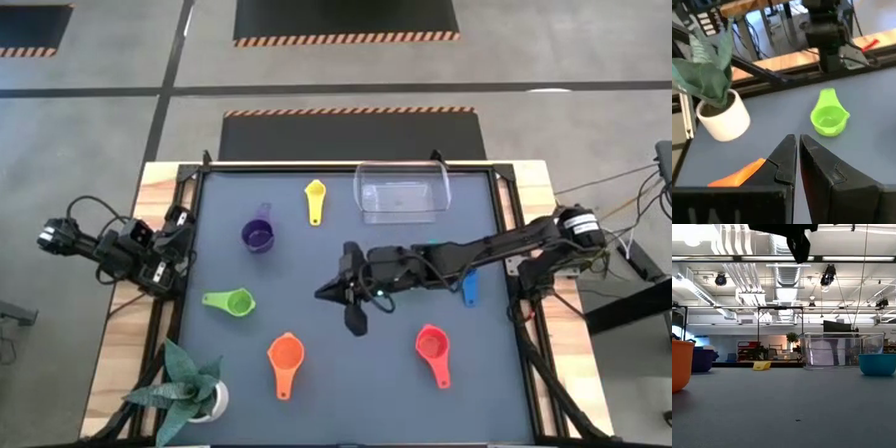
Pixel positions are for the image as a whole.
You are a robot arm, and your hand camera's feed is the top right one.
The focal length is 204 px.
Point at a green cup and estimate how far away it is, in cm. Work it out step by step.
Pixel: (829, 117)
Edges: (812, 122), (841, 105)
Size in pixels = sqrt((841 - 812)**2 + (122 - 105)**2) = 34 px
Physical size ~ 6.7 cm
Depth = focal length * physical size / size in pixels = 204 * 6.7 / 34 = 40.2 cm
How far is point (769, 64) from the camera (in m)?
0.650
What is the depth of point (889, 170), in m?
0.314
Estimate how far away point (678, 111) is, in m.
0.585
